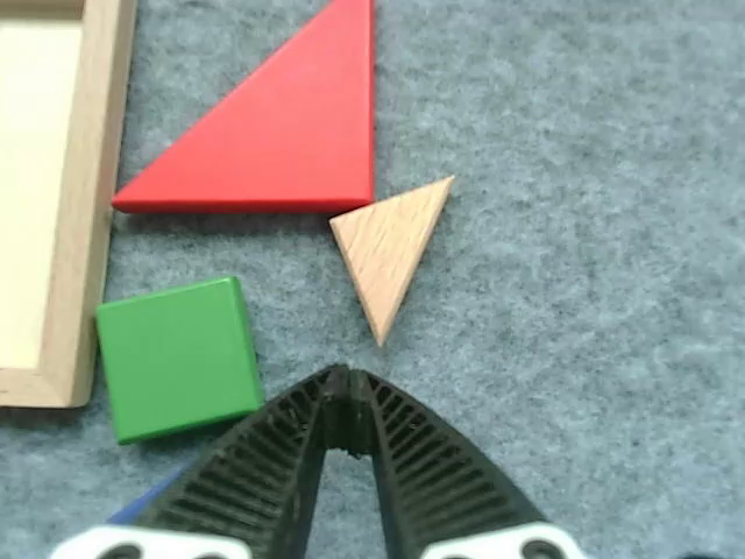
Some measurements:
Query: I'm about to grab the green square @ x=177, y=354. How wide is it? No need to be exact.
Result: 36 millimetres
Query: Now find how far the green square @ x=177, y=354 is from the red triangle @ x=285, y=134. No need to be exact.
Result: 62 millimetres
